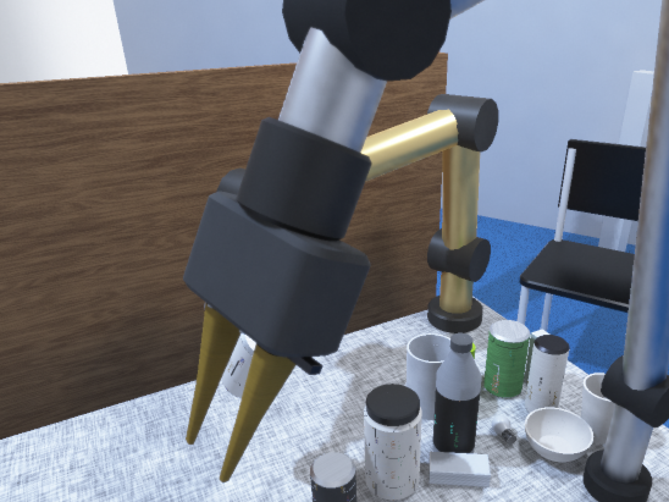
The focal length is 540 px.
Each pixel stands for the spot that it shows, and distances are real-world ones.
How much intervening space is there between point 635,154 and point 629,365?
1.467 meters

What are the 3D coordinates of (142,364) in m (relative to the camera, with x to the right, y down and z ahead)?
(-0.386, 0.230, 1.112)

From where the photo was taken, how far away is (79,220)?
0.968m

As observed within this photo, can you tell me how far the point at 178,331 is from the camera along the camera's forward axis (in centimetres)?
112.1

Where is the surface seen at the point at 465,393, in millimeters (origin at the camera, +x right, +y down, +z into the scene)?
(179, 195, 722)

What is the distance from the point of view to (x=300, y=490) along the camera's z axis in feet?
2.461

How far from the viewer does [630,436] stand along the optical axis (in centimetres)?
65.1

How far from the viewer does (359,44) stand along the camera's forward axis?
0.881 ft

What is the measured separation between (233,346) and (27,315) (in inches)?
31.19

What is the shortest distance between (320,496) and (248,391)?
35.3 centimetres

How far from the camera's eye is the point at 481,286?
2730mm

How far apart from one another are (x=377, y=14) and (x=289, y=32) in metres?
0.068

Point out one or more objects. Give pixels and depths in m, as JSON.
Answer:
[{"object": "can", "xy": [506, 358], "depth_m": 0.865}]

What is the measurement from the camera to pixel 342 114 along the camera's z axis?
28.8 centimetres

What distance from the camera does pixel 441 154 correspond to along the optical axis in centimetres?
124.2
